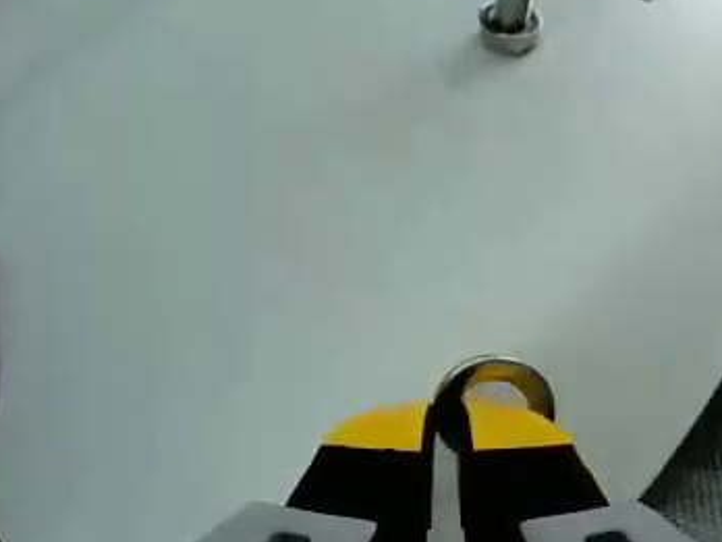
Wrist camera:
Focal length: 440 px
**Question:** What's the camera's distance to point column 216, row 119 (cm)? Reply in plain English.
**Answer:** Point column 216, row 119 has a depth from the camera of 22.5 cm.

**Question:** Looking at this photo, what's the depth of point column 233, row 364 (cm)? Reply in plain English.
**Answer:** In camera coordinates, point column 233, row 364 has a depth of 17.6 cm.

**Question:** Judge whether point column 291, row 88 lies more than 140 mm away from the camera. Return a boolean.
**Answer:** True

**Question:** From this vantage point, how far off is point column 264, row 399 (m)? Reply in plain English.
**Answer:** Point column 264, row 399 appears at a camera distance of 0.170 m.

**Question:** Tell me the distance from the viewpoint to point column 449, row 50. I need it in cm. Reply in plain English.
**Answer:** Point column 449, row 50 sits 22.0 cm from the camera.

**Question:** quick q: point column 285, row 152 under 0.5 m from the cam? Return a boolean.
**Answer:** True

